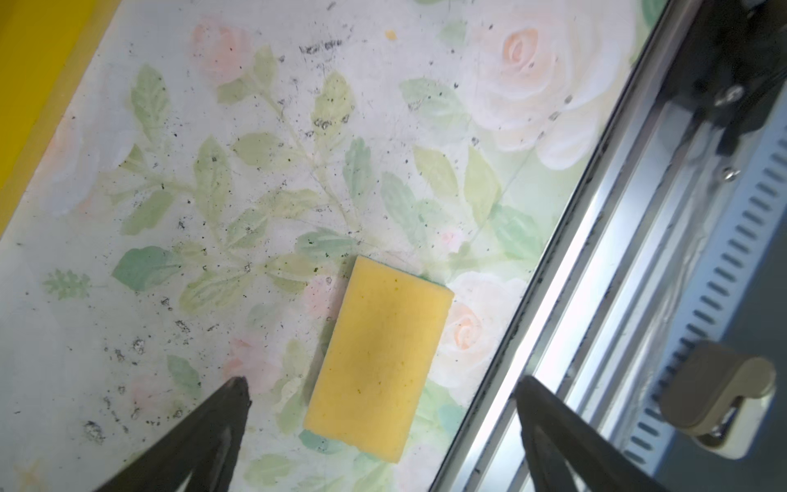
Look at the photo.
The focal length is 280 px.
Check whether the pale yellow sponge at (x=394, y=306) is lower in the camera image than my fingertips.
no
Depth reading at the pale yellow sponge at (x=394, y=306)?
approx. 18.5 cm
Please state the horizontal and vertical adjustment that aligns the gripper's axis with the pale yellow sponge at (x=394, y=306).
0.9 cm to the right and 3.4 cm down
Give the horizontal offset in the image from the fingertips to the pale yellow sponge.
0.9 cm to the right
